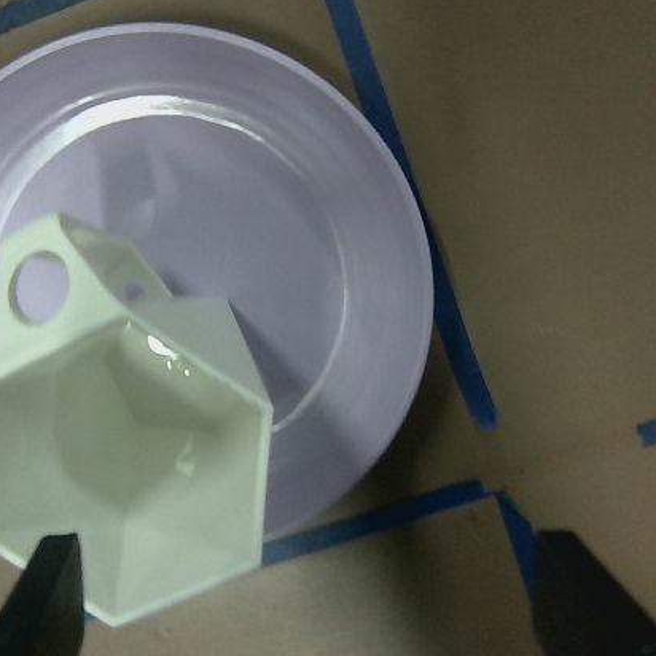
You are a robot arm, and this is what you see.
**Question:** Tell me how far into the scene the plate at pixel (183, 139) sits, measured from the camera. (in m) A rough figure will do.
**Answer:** 0.28 meters

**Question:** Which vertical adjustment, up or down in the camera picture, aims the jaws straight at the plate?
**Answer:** up

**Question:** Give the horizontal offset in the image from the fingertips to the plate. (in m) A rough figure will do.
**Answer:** 0.04 meters left

